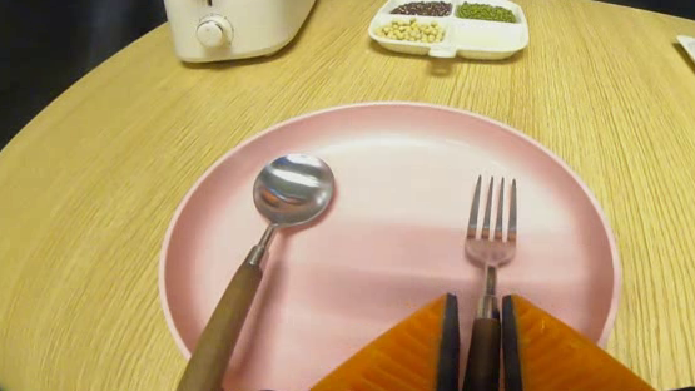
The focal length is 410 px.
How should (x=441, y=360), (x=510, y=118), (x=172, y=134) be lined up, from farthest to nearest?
(x=172, y=134), (x=510, y=118), (x=441, y=360)

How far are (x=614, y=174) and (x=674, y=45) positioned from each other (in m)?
0.313

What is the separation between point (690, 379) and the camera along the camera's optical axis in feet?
0.399

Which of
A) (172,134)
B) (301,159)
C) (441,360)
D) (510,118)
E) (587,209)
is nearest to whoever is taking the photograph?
(441,360)

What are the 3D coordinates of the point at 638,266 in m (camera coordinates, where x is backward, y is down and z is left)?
(-0.173, 0.049, -0.146)

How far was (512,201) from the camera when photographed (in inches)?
8.16

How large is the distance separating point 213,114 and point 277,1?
0.137 meters

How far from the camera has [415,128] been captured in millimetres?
256

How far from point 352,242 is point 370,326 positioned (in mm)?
52

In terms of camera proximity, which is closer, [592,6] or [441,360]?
[441,360]

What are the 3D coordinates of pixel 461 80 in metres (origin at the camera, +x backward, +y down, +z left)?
(-0.323, -0.111, -0.094)

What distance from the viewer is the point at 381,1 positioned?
493 millimetres

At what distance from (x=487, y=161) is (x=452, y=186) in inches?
1.15

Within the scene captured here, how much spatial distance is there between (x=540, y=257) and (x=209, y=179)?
176 millimetres

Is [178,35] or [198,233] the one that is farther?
[178,35]

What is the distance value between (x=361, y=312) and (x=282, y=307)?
0.121 feet

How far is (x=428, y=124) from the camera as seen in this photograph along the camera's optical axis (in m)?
0.252

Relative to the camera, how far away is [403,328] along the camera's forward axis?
0.129 metres

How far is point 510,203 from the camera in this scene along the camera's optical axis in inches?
8.16

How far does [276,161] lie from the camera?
0.241 metres

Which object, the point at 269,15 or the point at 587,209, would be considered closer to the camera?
the point at 587,209

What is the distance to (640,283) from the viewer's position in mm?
165

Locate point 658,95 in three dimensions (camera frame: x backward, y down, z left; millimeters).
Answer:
(-275, -96, -270)
